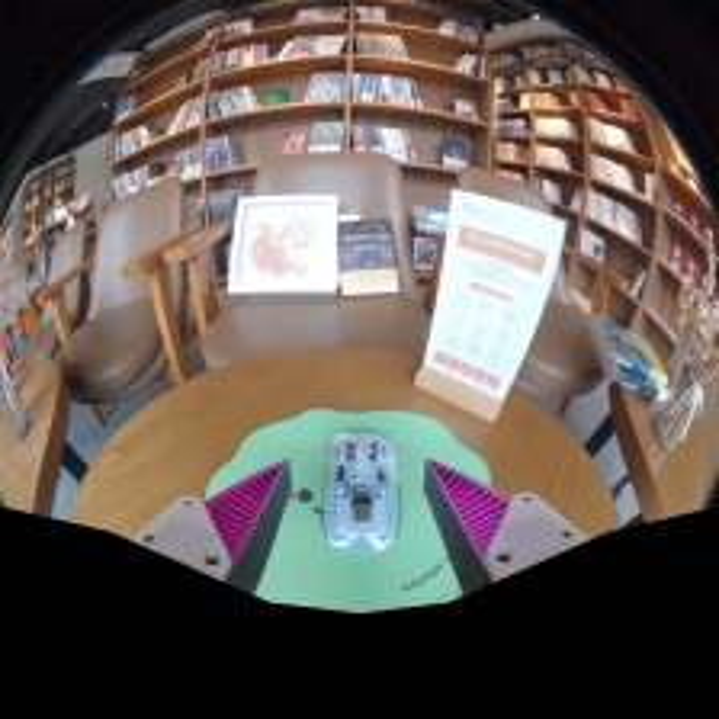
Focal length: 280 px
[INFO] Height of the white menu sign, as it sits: 21 centimetres
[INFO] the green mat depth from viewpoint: 16 centimetres
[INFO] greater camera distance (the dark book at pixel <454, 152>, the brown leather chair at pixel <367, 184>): the dark book
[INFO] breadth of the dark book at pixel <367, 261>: 16 centimetres
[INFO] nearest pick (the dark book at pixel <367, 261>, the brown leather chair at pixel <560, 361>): the brown leather chair
